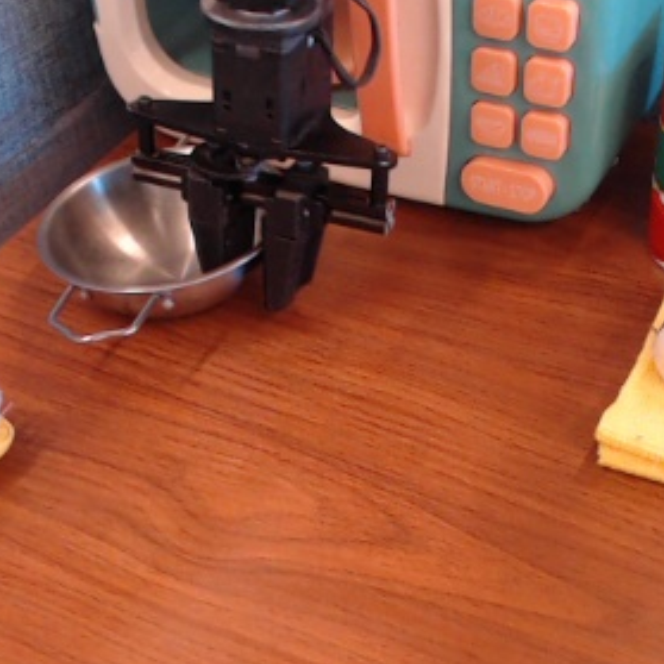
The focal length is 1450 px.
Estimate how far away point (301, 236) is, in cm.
52.3
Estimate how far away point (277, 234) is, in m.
0.525
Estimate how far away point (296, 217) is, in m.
0.519
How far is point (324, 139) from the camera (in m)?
0.514
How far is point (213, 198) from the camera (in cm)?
52.5
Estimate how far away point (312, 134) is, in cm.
51.7
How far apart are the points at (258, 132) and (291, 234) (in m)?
0.038
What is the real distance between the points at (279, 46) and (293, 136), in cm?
3.5
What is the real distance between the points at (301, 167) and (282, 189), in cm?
1.0
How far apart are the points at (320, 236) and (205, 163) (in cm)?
5.1
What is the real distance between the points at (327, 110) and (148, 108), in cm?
6.5
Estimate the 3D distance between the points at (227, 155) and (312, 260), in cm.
5.1
